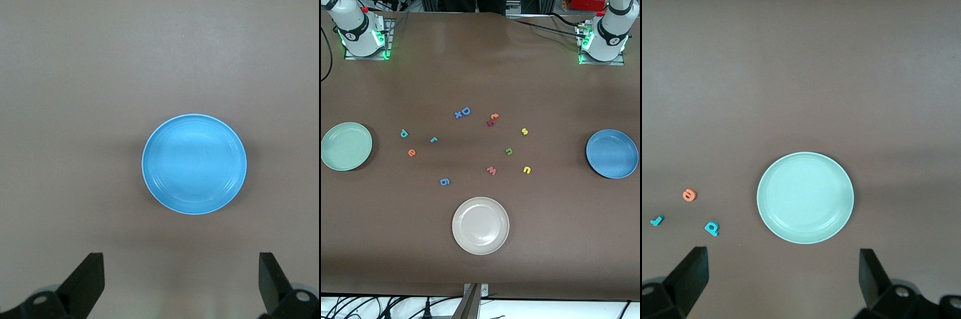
The horizontal offset in the image from the tool tip to the blue plate at (194, 164) is 2 mm right.
The remaining forward travel before the fingers are even with the blue plate at (194, 164) is 353 mm.
The TCP, moving up or down in the tool frame to center on the blue plate at (194, 164), needs to go 19 mm up.
